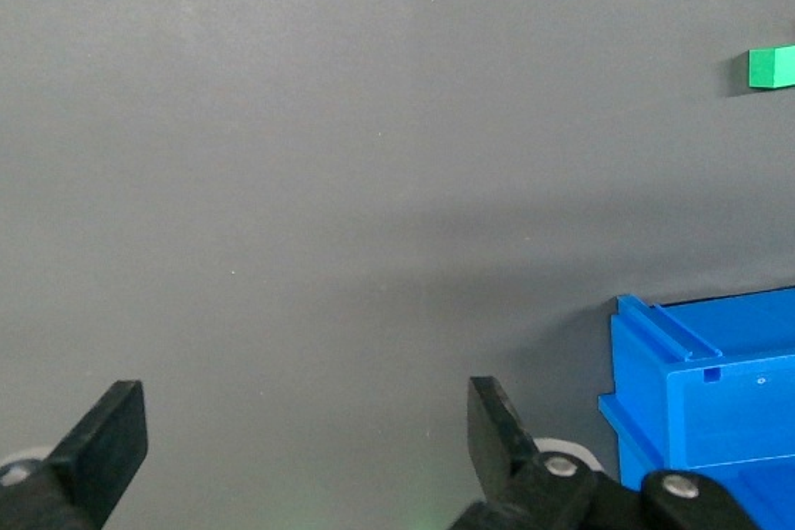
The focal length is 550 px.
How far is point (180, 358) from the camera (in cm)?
60.9
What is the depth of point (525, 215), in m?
0.562
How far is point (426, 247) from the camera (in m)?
0.572
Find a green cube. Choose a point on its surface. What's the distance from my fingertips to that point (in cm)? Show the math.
Where the fingertips would meet: at (308, 415), depth ≈ 16.4 cm
Green cube: at (774, 61), depth ≈ 49.9 cm
Ahead = object depth - fingertip depth = 49.9 - 16.4 = 33.5 cm
Right of the fingertips ≈ 40.3 cm
Down from the fingertips ≈ -19.5 cm
Total distance = √(ahead² + right² + down²) = √(33.5² + 40.3² + (-19.5)²) = 55.9 cm
